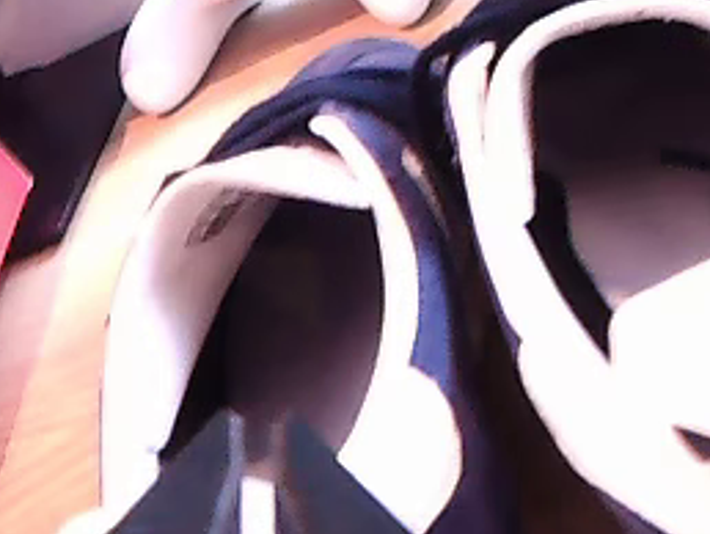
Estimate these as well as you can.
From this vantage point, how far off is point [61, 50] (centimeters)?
67.4
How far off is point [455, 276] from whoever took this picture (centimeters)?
25.0
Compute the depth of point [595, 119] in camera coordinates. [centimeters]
34.0
